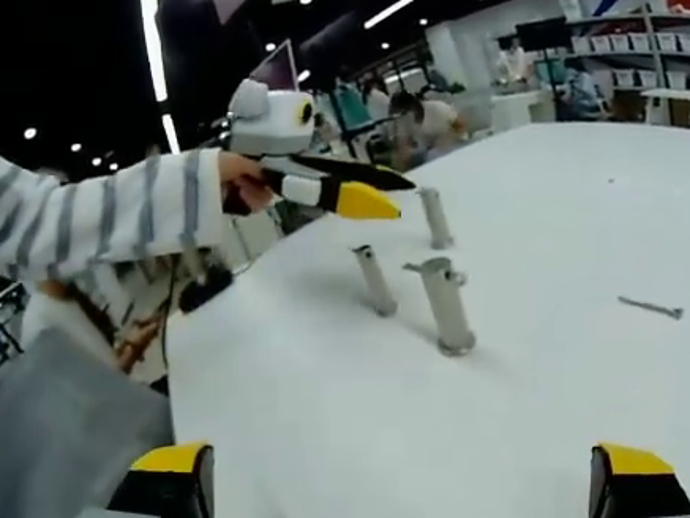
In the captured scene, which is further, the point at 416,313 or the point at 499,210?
the point at 499,210

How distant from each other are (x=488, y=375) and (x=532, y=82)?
4.514m

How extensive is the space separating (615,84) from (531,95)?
189.7 cm

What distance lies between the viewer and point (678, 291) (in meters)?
0.149

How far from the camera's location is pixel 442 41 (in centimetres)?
490.5

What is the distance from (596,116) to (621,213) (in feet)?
13.534

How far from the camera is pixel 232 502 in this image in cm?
15.9

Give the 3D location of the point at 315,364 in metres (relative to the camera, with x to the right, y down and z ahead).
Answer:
(-0.025, 0.083, 0.257)

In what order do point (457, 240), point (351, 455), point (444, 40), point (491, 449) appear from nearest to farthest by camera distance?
point (491, 449)
point (351, 455)
point (457, 240)
point (444, 40)

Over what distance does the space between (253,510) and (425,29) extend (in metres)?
6.613

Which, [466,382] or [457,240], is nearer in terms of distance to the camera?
[466,382]

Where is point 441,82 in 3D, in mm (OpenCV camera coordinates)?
(1606, -3255, 5310)

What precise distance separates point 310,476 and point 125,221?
0.990 feet

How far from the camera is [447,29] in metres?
4.722

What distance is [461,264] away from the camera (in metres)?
0.306

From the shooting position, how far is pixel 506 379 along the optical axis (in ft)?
0.551

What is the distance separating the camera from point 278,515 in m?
0.142

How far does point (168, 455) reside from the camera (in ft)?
0.279

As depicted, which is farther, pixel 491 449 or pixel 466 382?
pixel 466 382

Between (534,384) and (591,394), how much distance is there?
3.4 centimetres

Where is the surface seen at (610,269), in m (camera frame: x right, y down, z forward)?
(0.209, 0.001, 0.206)

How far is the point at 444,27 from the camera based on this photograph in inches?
186.40

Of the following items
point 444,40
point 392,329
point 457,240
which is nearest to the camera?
point 392,329
